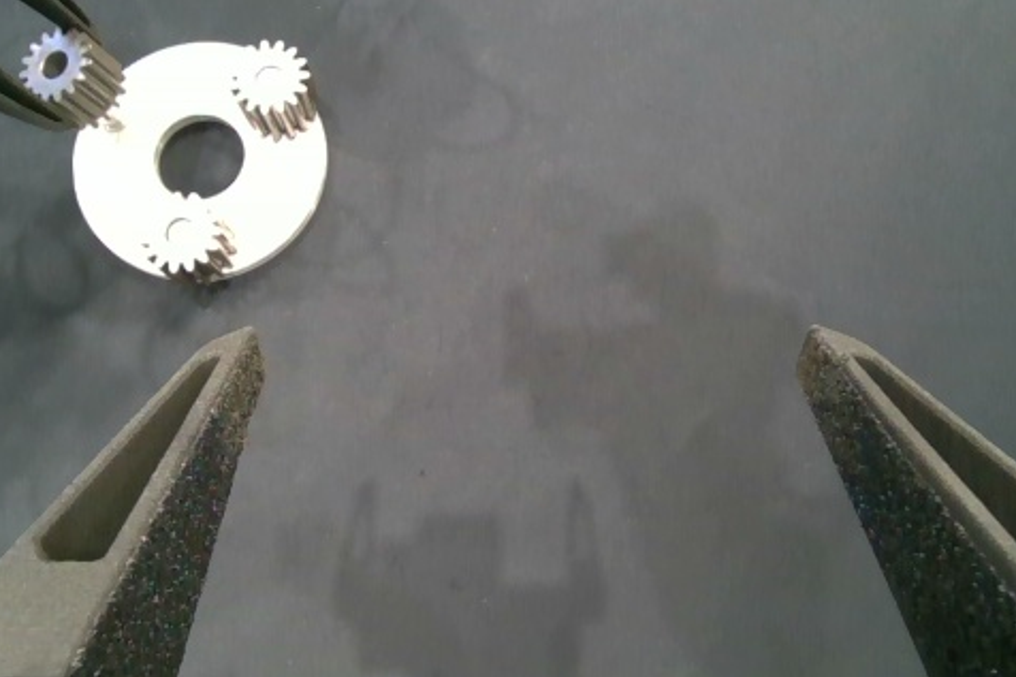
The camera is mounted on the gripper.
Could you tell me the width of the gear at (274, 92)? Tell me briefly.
Looks like 4.0 centimeters.
